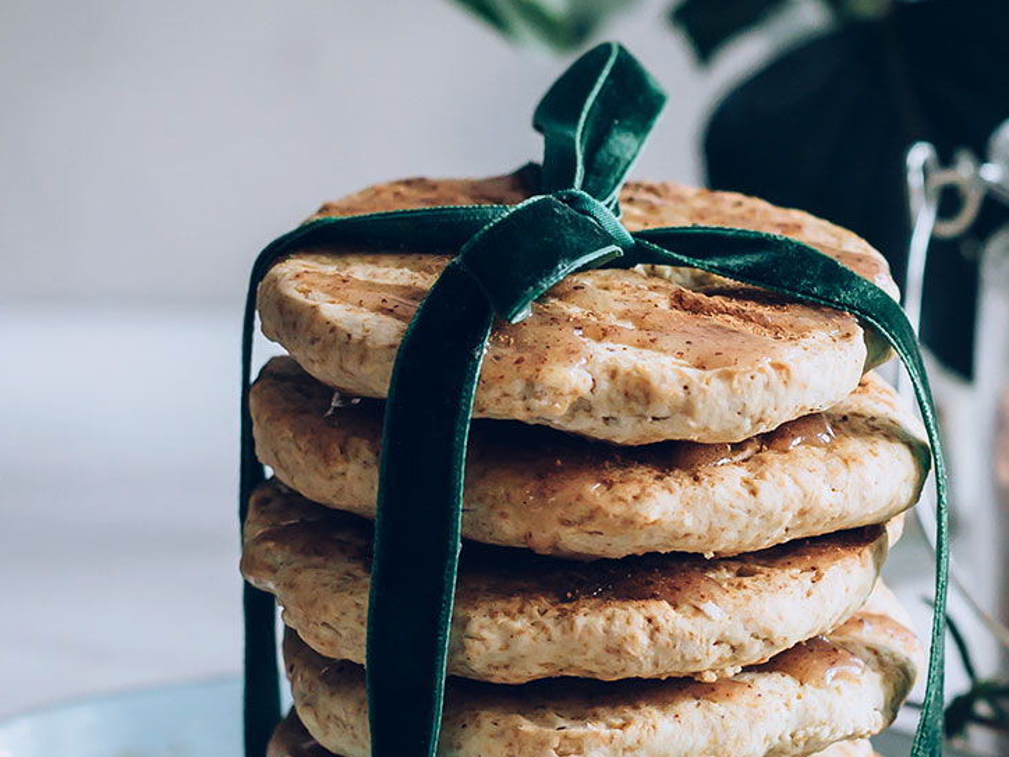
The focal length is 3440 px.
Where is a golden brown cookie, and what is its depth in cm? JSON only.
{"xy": [613, 478], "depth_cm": 38.9}
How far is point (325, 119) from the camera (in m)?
0.781
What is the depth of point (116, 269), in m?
0.793
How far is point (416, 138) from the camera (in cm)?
78.4
